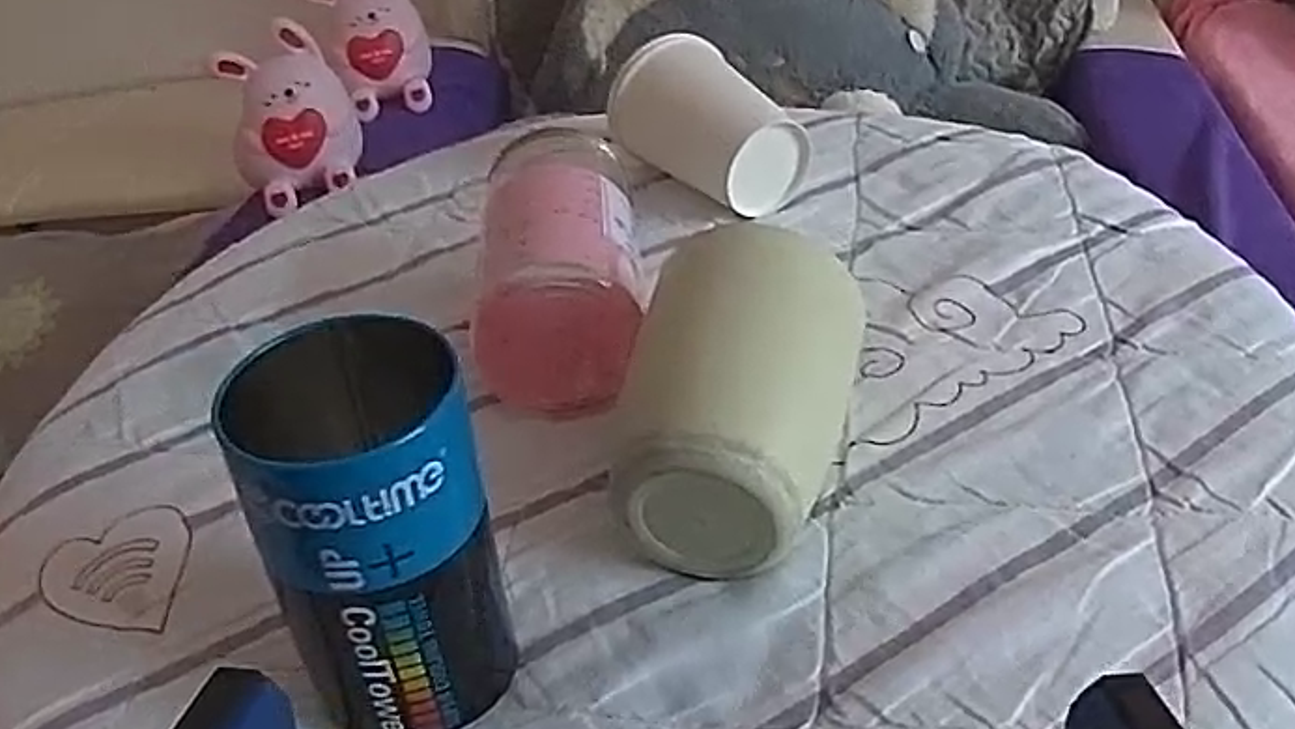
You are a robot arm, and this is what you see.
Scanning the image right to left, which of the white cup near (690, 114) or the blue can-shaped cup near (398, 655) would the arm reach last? The blue can-shaped cup
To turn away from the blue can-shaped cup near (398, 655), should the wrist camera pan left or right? Right
